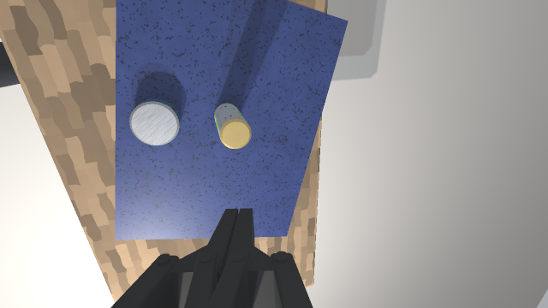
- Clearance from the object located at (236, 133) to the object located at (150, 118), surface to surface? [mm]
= 67
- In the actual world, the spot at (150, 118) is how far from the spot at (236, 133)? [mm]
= 174
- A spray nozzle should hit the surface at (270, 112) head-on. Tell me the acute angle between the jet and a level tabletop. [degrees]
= 90
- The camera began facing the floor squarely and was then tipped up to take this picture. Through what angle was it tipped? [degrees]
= 28
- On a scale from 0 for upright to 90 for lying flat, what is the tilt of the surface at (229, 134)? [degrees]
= 90
